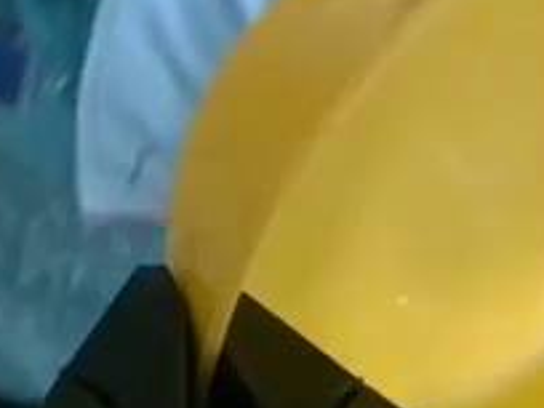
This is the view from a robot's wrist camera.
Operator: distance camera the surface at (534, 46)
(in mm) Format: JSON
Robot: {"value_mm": 139}
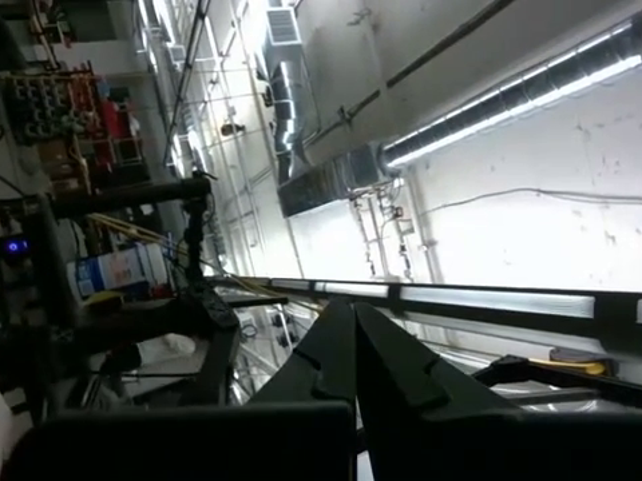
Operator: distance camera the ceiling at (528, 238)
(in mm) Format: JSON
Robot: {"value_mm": 2243}
